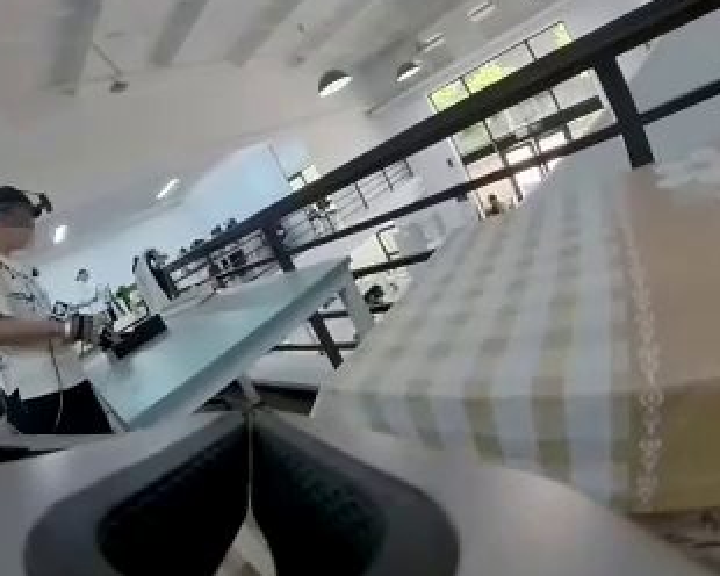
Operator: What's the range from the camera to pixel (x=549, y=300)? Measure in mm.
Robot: Maybe 437 mm.
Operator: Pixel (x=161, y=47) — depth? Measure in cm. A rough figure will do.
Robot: Close to 314 cm.
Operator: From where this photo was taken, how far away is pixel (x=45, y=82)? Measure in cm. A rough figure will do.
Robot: About 229 cm.
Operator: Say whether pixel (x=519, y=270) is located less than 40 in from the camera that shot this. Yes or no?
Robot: yes
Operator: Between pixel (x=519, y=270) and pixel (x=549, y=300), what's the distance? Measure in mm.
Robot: Straight line: 115 mm.
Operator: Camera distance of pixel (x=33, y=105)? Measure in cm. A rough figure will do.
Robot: Approximately 235 cm.
